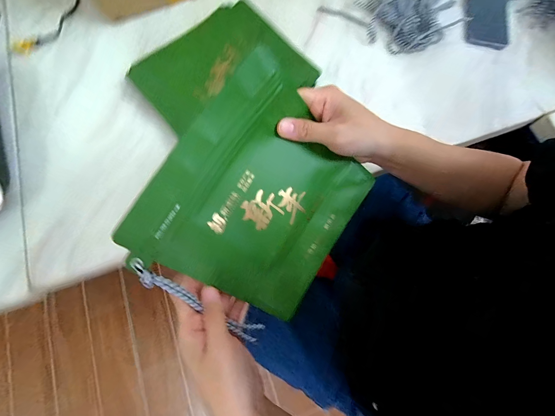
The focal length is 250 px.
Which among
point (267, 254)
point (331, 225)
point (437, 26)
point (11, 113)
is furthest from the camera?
point (437, 26)

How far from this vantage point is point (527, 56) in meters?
0.446

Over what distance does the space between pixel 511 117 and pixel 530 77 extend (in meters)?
0.088

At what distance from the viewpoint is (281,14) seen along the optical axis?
462 mm

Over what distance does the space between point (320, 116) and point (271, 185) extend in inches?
3.30

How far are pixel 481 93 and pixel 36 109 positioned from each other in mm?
729

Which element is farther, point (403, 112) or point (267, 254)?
point (403, 112)

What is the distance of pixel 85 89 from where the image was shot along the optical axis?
0.427 meters

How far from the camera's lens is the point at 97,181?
1.268ft

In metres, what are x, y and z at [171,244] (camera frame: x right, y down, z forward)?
(-0.091, 0.032, 0.217)

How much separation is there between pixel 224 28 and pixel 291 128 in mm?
281

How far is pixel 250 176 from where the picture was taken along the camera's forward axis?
0.799 ft

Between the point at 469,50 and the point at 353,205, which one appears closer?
the point at 353,205

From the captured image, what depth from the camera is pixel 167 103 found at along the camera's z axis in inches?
14.64

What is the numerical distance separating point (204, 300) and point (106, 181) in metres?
0.276

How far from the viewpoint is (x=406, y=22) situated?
0.447 metres

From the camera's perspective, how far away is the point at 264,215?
25.6 centimetres

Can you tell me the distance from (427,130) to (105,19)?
0.596m

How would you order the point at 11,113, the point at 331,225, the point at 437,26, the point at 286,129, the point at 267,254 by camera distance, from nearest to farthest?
the point at 286,129
the point at 267,254
the point at 331,225
the point at 11,113
the point at 437,26

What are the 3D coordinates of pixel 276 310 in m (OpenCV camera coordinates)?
(-0.001, 0.111, 0.275)

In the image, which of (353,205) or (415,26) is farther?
(415,26)

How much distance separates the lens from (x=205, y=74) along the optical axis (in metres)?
0.386

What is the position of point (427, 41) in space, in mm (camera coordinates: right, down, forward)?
(259, -289, 438)
